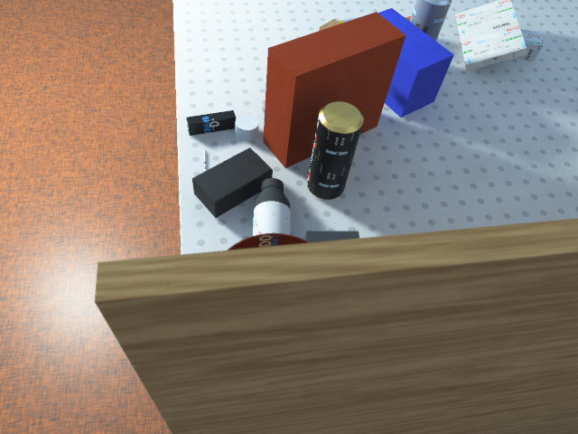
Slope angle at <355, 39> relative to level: 0 degrees
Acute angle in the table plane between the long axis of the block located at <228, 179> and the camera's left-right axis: 40 degrees
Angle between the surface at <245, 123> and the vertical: 90 degrees
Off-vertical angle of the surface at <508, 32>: 60 degrees
